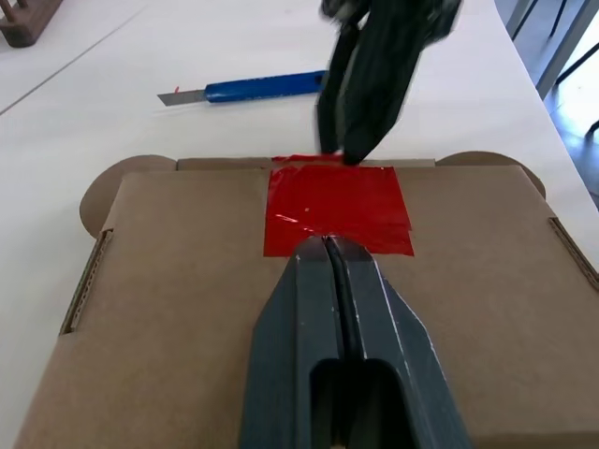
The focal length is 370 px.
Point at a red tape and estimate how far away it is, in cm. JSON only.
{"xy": [337, 209], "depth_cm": 12.0}
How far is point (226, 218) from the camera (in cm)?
11.7
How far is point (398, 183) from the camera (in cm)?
13.1
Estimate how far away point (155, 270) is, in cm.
10.5
